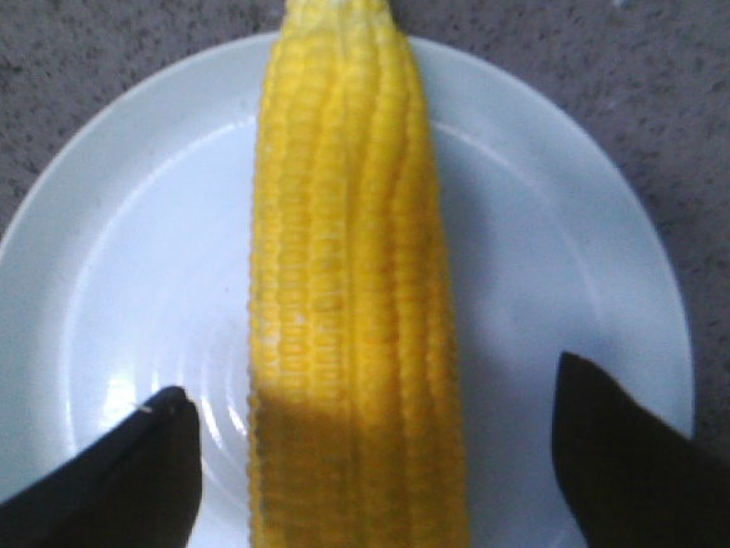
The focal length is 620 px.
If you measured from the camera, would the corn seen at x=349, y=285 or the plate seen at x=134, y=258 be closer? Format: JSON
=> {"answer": "corn"}
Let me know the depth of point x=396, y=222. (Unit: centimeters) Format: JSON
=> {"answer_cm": 13.1}
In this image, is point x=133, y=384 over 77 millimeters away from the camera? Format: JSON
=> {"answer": true}
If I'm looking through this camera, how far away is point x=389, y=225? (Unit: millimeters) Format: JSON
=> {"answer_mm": 131}
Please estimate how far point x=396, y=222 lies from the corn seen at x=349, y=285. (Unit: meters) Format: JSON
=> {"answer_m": 0.017}
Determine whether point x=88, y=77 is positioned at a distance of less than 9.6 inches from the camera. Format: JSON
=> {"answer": true}
